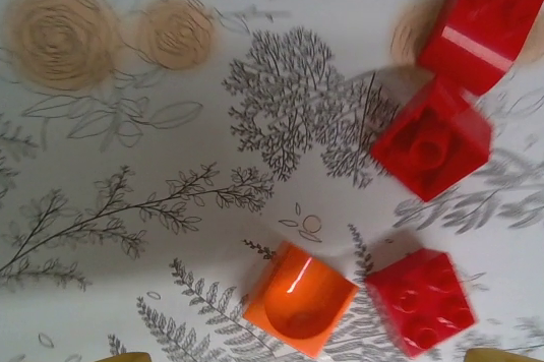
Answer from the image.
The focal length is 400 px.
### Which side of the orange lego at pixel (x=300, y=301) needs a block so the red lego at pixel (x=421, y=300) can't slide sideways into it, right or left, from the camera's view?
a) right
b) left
a

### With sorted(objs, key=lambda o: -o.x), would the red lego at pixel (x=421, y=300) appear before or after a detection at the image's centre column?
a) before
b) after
a

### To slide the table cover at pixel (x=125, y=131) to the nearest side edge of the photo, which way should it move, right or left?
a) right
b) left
b

